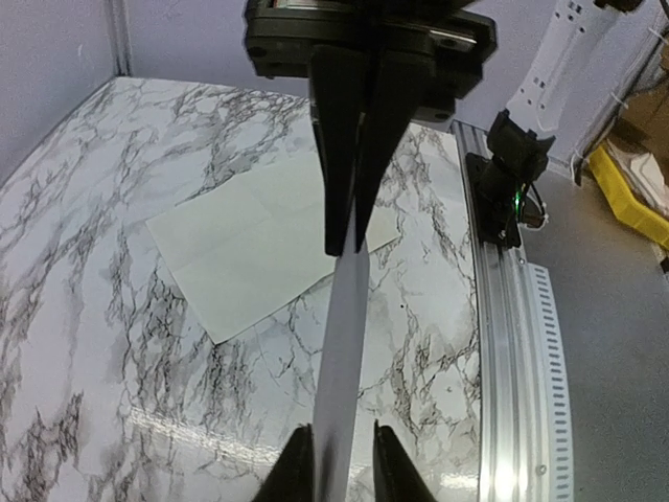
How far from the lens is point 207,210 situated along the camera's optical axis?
1.324 ft

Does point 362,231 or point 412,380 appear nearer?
point 362,231

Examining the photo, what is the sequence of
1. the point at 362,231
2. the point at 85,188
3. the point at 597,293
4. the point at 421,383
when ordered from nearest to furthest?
the point at 362,231
the point at 421,383
the point at 85,188
the point at 597,293

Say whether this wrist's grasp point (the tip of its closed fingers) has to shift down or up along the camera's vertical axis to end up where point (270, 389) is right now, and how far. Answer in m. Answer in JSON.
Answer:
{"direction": "down", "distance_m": 0.064}

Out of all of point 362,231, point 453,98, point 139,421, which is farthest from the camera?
point 139,421

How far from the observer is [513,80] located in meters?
0.560

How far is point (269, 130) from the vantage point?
51.6 cm

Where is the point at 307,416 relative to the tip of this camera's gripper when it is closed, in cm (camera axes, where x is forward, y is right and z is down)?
(19.5, -3.0, 8.6)

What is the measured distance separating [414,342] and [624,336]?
0.359 meters

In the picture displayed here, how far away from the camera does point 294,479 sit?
0.065m

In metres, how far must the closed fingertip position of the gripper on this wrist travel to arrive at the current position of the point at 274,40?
0.134

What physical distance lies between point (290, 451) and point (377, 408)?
249 millimetres

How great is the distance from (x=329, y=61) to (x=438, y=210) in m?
0.389

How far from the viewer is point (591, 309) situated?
42.4cm

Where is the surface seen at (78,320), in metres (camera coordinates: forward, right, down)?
(0.292, -0.271, 0.064)

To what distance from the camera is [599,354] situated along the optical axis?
0.381 m

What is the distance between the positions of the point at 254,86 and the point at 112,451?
648mm

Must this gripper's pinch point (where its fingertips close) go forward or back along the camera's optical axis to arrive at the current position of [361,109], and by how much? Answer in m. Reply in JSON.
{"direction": "forward", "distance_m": 0.032}

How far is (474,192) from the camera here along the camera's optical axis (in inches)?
20.07

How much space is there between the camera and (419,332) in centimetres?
35.8

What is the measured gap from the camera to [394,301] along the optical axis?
1.229ft

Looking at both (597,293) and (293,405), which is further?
(597,293)

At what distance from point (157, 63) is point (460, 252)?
0.705 m

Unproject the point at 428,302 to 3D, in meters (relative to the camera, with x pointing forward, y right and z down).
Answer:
(0.381, 0.096, 0.049)

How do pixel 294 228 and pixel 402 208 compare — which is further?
pixel 402 208

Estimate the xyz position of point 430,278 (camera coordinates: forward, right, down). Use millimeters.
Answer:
(402, 103, 24)

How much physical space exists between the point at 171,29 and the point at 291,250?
55.4 centimetres
